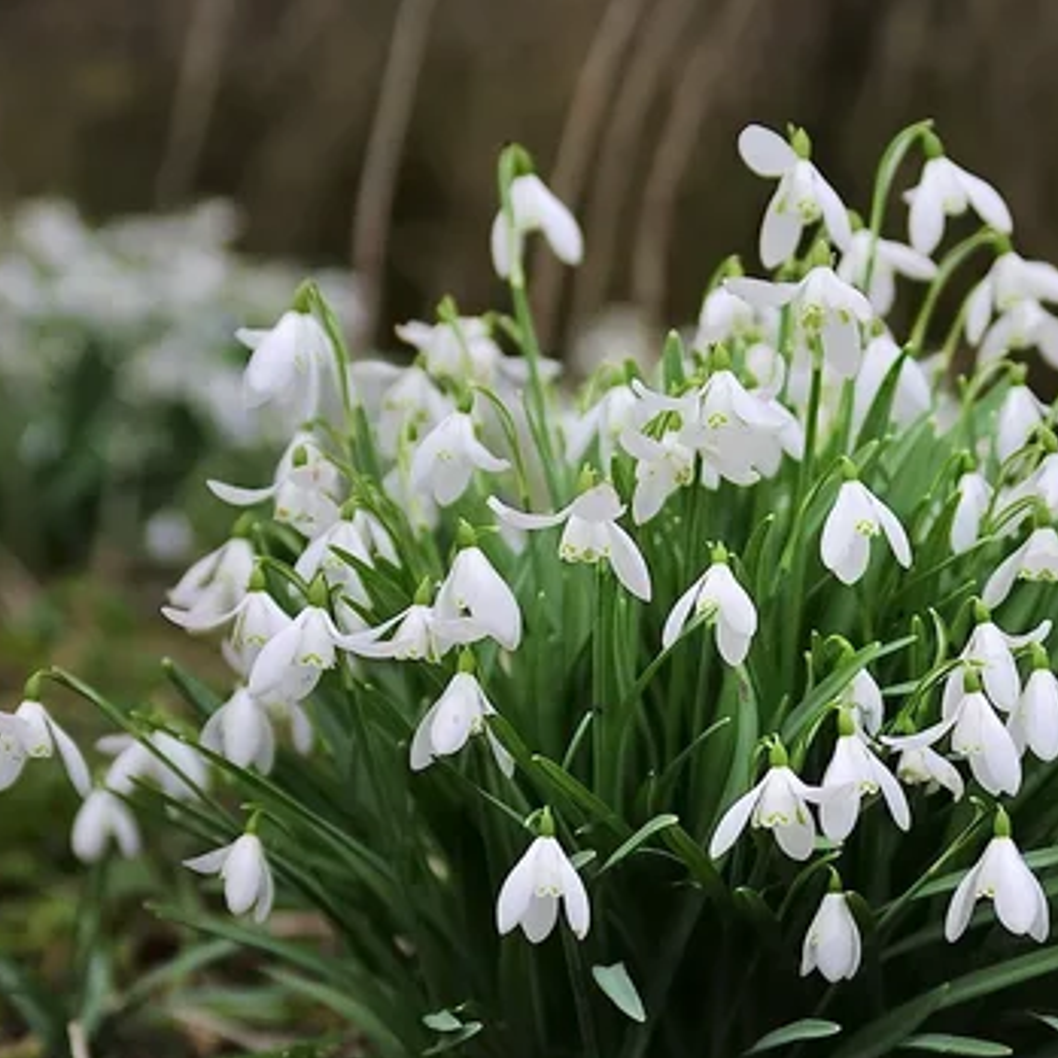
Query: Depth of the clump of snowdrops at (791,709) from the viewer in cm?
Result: The camera is 56.0 cm from the clump of snowdrops at (791,709).
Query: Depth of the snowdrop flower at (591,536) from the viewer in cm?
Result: The camera is 52.4 cm from the snowdrop flower at (591,536).
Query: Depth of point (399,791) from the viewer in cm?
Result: The camera is 56.8 cm from point (399,791).
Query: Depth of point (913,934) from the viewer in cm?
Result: The camera is 55.7 cm from point (913,934).
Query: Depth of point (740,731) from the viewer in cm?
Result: The camera is 54.2 cm from point (740,731).
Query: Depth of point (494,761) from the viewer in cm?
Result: The camera is 54.2 cm from point (494,761).
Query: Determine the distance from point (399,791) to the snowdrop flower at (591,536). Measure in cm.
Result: They're about 8.1 cm apart.
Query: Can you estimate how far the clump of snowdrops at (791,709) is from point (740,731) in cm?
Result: 2.1 cm
